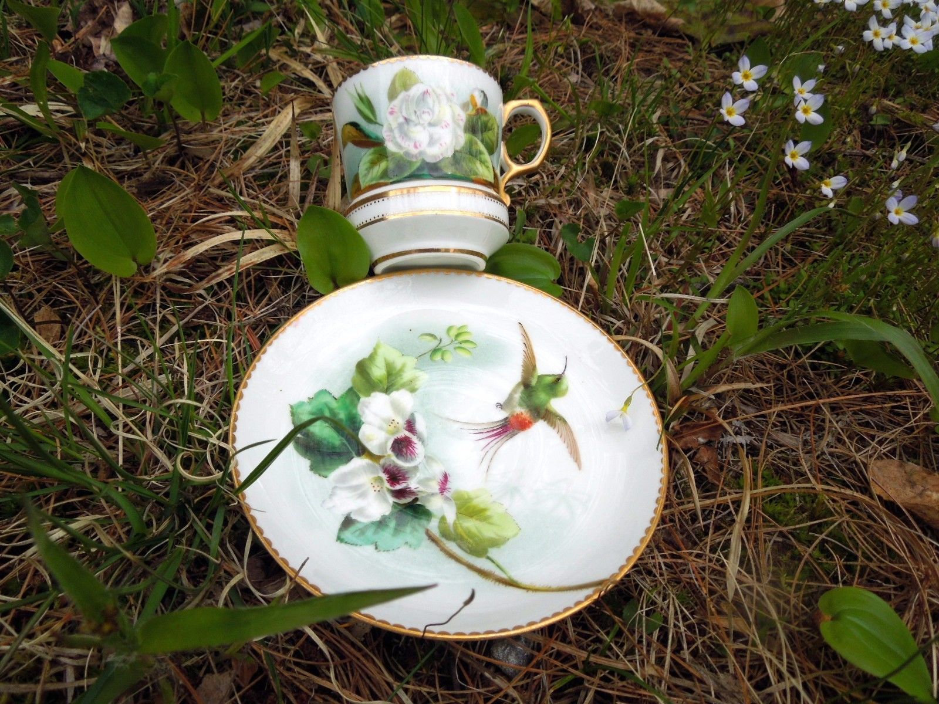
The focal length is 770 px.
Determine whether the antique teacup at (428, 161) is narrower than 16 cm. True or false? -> True
